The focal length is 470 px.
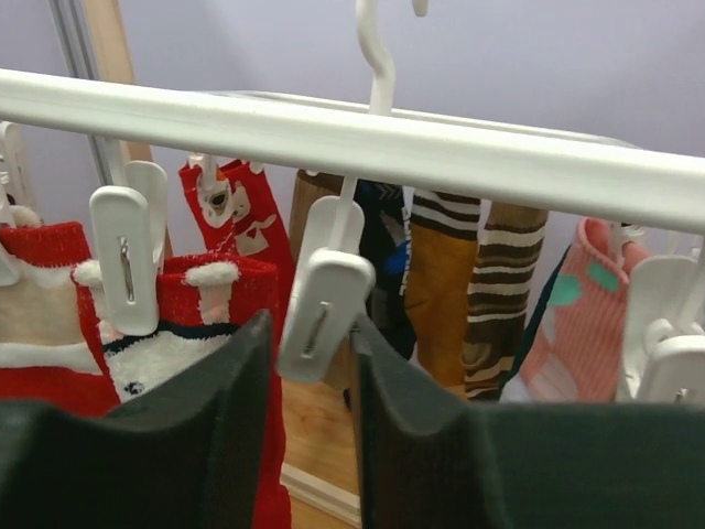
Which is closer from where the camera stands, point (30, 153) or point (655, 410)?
point (655, 410)

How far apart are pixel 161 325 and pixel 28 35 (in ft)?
2.37

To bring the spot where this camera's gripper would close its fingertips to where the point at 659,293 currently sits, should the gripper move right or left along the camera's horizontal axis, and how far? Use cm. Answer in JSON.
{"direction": "right", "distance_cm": 10.0}

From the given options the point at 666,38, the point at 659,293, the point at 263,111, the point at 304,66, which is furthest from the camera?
the point at 304,66

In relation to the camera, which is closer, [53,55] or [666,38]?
[666,38]

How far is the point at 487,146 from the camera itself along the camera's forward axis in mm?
106

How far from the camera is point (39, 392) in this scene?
17.3 centimetres

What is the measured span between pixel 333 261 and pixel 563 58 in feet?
1.61

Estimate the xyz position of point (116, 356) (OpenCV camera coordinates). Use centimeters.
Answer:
(-7.8, 3.0, 15.2)

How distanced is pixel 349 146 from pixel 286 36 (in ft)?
1.81

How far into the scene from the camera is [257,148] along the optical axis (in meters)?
0.12

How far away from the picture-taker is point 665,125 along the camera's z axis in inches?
19.35

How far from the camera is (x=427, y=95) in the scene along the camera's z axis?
1.858ft

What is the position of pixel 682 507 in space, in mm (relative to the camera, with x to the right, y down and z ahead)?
(21, 16, 31)

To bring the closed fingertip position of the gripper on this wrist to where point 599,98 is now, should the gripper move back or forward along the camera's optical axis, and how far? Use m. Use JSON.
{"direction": "forward", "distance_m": 0.354}

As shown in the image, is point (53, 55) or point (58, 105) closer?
point (58, 105)

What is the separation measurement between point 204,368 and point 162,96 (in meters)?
0.07

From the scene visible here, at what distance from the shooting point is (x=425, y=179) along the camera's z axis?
0.11m

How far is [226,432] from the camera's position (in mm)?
80

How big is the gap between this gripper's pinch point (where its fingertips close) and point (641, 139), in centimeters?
49.6

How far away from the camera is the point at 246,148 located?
11.8cm

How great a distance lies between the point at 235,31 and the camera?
24.15 inches

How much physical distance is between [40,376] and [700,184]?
211mm

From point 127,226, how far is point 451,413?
10.4 centimetres

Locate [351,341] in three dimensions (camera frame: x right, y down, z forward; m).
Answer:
(0.000, 0.020, 0.122)

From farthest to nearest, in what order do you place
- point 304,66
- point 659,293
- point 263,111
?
point 304,66 → point 659,293 → point 263,111

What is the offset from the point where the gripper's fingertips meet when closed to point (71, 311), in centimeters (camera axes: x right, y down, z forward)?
(-8.6, -0.2, 1.2)
